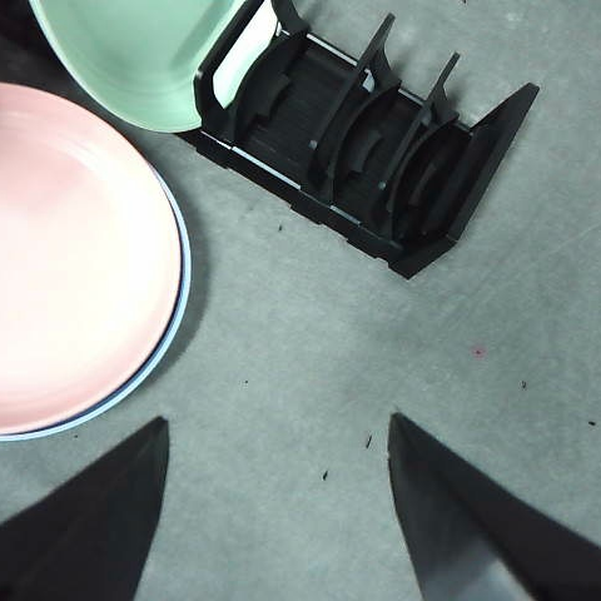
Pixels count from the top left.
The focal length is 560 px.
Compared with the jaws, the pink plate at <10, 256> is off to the left.
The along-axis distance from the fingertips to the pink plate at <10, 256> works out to 234mm.
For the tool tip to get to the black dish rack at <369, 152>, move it 63mm to the right, 25mm up and 296mm forward.
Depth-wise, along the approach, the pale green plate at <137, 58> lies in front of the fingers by 264mm.
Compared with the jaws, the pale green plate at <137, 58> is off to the left.
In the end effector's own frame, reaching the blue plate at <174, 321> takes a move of 62mm to the left, 62mm down and 205mm forward.
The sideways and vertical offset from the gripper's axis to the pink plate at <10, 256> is 166mm to the left and 30mm down.
